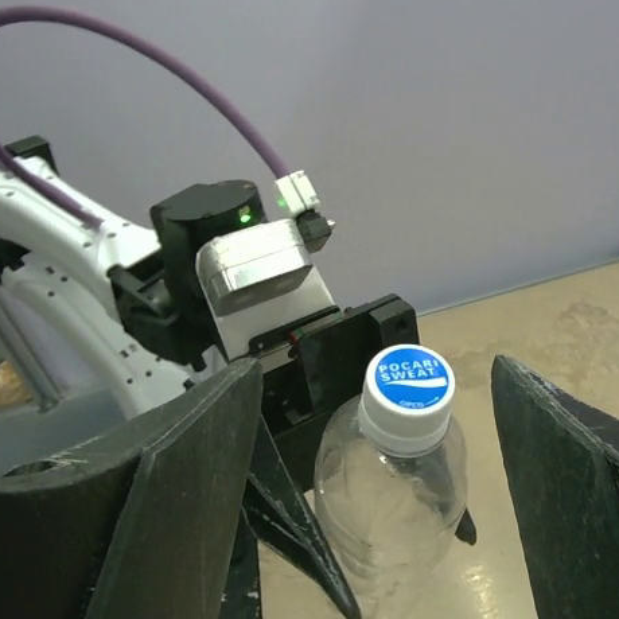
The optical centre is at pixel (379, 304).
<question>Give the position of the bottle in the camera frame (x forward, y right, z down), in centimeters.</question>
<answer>(18.8, 0.4, 6.3)</answer>
